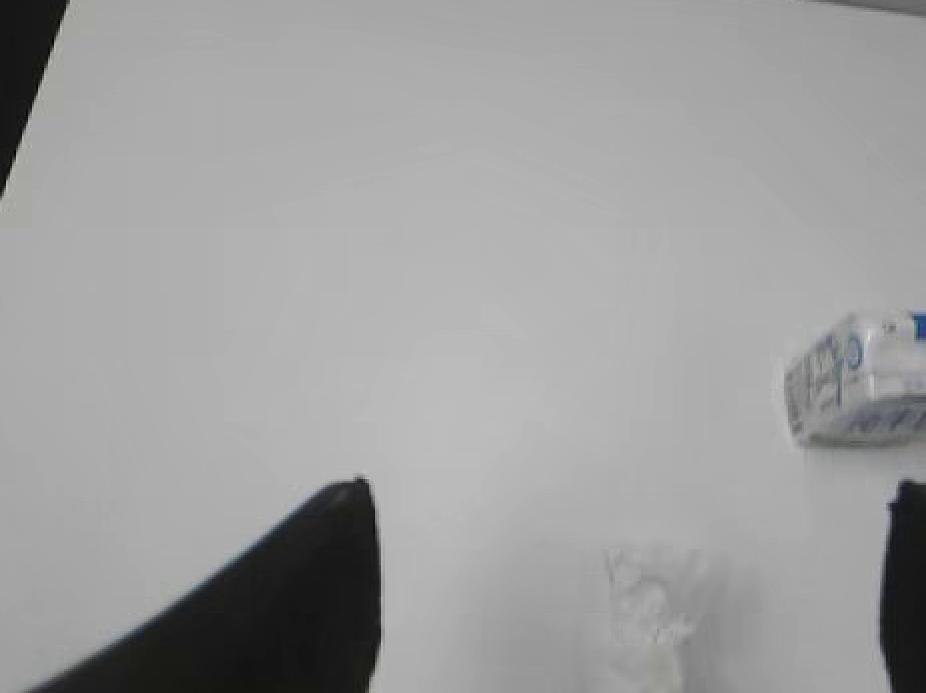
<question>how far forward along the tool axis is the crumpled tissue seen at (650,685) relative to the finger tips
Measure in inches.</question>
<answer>about 9.0 inches</answer>
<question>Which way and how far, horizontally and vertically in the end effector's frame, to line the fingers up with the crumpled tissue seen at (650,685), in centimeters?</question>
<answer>1.3 centimeters right, 23.2 centimeters down</answer>
